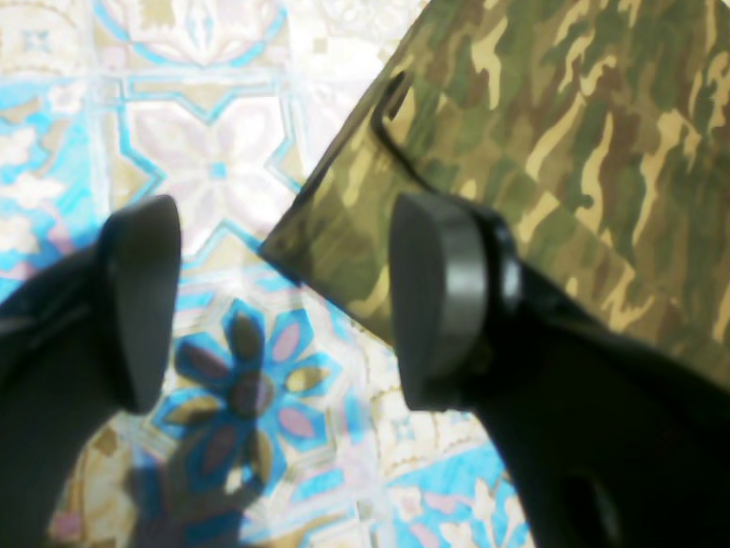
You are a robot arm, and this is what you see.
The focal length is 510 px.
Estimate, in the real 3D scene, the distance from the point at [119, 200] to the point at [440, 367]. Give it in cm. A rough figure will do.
Looks like 15 cm.
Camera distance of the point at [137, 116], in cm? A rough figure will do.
I'd say 19 cm.
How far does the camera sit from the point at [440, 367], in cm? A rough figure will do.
Somewhere near 9 cm.
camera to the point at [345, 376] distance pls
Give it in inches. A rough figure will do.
About 8 in.
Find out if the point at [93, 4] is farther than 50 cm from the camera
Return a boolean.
false
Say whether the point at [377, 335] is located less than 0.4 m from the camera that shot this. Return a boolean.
true
